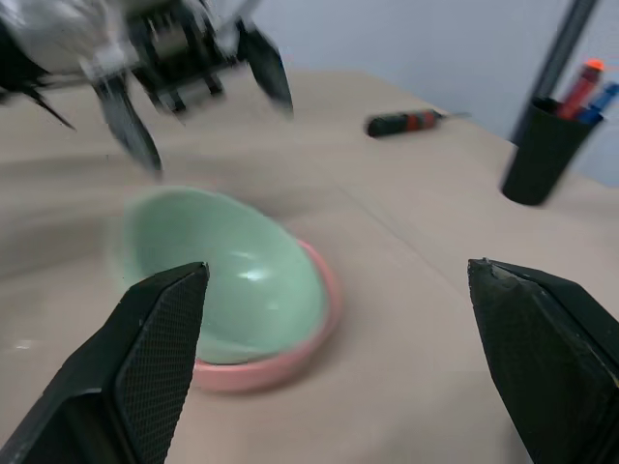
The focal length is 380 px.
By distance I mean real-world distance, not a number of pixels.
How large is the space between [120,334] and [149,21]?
0.688ft

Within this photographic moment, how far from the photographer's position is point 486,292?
0.297 ft

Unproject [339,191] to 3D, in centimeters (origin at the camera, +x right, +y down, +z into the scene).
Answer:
(4.2, -4.7, 45.6)

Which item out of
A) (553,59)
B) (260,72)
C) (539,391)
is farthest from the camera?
(553,59)

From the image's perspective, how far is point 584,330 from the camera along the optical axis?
0.206ft

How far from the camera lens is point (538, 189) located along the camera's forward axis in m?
0.47

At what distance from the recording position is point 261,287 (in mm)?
301

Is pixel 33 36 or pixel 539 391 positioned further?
pixel 33 36

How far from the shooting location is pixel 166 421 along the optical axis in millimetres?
72

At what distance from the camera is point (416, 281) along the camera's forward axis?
0.34 metres

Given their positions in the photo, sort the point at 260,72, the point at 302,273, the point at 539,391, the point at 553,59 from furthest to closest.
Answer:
the point at 553,59 → the point at 302,273 → the point at 260,72 → the point at 539,391

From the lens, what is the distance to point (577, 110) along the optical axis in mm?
419

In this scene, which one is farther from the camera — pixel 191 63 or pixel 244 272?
pixel 244 272

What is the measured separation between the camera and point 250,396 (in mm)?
235

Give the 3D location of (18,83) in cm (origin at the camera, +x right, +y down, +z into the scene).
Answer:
(-23.1, -12.0, 30.6)

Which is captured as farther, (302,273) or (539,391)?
(302,273)

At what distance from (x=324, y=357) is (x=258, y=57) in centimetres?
19.8

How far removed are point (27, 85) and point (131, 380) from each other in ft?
1.14

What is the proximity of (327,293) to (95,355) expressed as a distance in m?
0.23

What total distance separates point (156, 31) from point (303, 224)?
0.735 feet

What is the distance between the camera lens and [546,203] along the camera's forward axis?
1.608ft

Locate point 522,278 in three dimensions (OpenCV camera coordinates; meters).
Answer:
(0.045, 0.010, 0.079)
